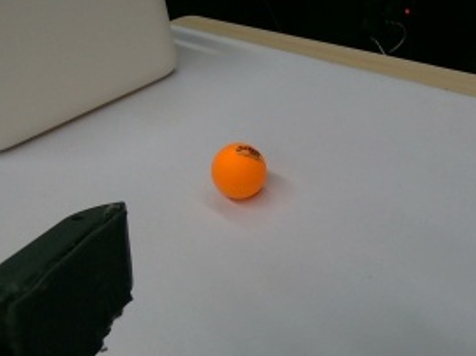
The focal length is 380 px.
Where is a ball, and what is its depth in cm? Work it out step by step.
Position in the image: (238, 170)
Endpoints: (239, 143), (239, 200)
Span in the image = 200 - 143 = 57 px
True span ~ 3.9 cm
Distance = focal length * true span / span in the image = 380 * 3.9 / 57 = 26.0 cm
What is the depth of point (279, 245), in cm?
24.7
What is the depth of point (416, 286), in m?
0.216
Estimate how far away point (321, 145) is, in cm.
33.0
